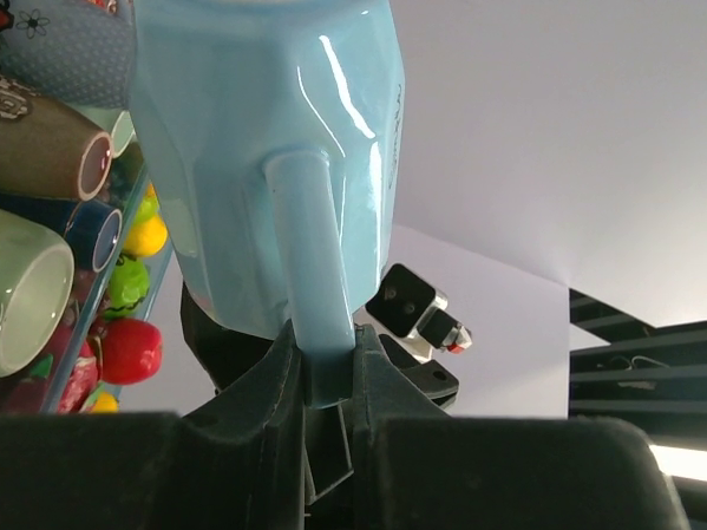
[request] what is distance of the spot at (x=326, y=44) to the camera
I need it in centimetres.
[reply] 10.1 cm
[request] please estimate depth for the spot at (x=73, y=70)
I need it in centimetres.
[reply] 26.4 cm
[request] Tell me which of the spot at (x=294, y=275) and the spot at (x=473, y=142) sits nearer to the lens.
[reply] the spot at (x=294, y=275)
